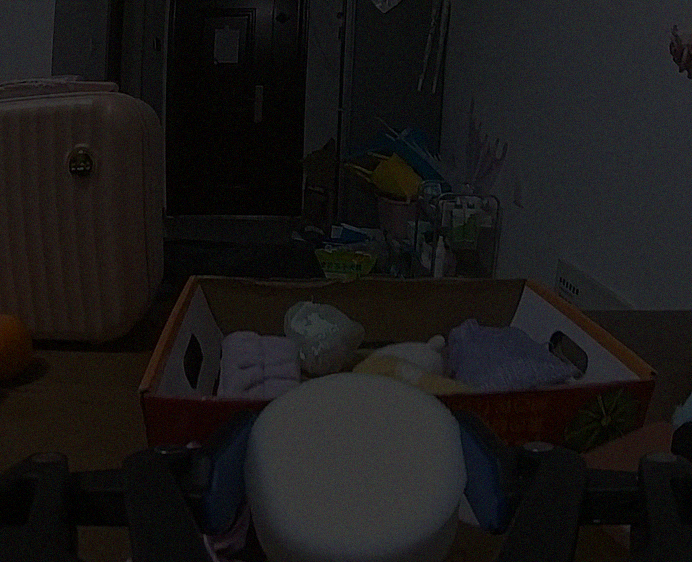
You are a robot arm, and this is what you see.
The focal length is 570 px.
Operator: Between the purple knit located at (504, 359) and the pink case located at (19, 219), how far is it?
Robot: 0.437 meters.
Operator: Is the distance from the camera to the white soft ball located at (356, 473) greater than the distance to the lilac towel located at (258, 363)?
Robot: No.
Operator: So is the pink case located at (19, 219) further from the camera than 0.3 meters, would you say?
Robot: Yes.
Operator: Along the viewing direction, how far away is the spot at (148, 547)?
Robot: 0.069 meters.
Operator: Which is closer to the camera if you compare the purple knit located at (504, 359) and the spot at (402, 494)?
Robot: The spot at (402, 494).
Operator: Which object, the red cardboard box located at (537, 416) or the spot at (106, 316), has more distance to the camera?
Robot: The spot at (106, 316).
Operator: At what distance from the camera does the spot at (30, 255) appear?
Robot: 0.464 meters.
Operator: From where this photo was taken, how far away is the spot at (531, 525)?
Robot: 0.075 meters.
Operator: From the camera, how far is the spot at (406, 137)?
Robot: 2.631 meters.
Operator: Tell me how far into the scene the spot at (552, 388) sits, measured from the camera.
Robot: 0.323 meters.
